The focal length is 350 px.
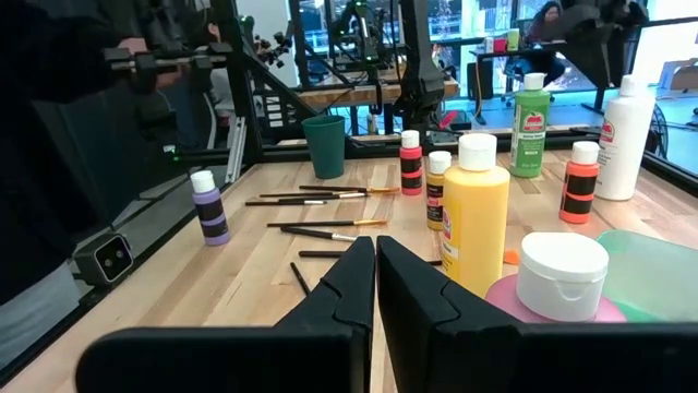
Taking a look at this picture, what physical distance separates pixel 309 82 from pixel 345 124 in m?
1.460

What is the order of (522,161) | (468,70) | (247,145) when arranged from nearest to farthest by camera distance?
(522,161) → (247,145) → (468,70)

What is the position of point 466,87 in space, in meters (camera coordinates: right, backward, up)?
(1.281, -3.829, 1.164)

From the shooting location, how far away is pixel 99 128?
231.0cm

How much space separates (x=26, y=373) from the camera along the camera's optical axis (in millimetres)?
310

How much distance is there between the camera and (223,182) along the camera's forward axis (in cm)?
71.6

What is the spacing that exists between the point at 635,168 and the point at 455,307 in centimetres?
55.1

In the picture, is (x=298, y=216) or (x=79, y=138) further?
(x=79, y=138)

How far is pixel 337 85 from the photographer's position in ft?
6.160

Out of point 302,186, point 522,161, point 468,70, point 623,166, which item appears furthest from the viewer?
point 468,70

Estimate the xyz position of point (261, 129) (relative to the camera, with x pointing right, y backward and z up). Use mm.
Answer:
(-209, -859, 160)

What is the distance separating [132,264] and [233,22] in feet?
1.601

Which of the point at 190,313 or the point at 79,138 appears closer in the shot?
the point at 190,313

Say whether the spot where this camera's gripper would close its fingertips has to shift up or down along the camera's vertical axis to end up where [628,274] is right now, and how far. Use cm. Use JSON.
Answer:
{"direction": "down", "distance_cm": 4.2}

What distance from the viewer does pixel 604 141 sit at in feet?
1.556

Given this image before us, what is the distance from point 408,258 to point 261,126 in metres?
0.815

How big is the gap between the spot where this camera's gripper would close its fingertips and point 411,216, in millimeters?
406

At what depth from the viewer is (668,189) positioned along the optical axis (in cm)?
50.6

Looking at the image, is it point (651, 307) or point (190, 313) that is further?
point (190, 313)

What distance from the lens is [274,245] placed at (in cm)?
47.2

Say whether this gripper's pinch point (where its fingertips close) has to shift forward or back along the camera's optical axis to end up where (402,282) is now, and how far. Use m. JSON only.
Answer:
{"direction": "back", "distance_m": 0.032}

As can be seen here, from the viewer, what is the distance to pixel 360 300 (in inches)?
2.64

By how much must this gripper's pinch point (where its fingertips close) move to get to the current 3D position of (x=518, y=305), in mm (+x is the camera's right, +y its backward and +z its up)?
(54, -24, -23)

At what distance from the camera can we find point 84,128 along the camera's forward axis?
2199 millimetres

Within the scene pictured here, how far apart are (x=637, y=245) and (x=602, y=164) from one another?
0.903ft

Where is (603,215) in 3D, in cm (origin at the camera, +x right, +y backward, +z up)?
(33.4, -45.9, -2.6)

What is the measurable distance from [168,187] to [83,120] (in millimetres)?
909
